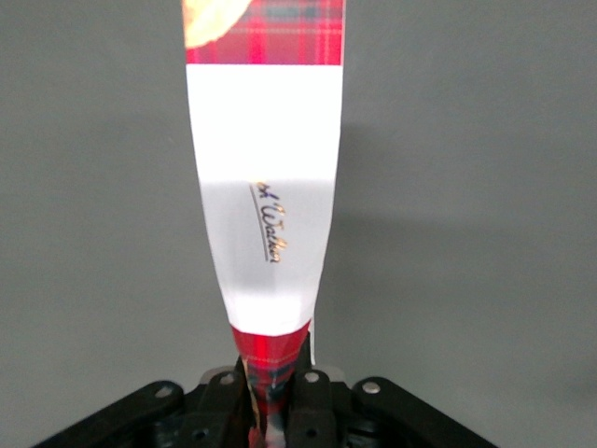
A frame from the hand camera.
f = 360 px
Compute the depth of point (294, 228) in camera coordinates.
about 0.102 meters
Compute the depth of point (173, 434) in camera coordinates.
about 0.104 meters
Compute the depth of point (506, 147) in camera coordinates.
about 0.286 meters
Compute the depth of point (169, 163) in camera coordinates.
about 0.301 meters
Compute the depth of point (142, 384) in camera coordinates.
about 0.368 meters
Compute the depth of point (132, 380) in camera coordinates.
about 0.367 meters
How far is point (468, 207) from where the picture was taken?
about 0.301 meters
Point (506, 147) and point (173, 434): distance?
about 0.297 meters
